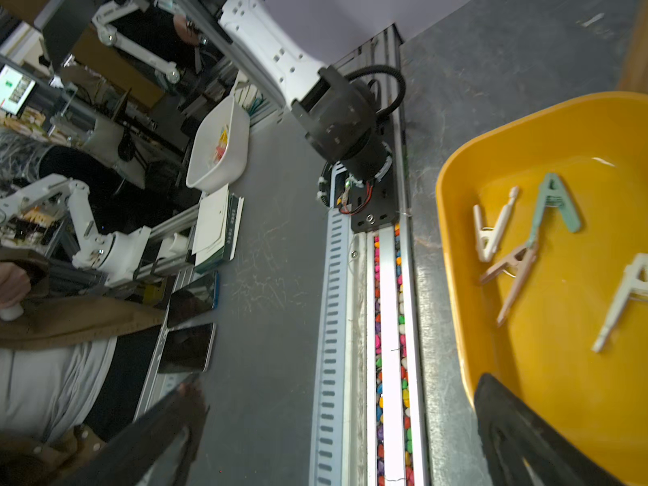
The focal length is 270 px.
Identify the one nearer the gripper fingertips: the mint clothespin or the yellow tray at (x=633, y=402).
The yellow tray
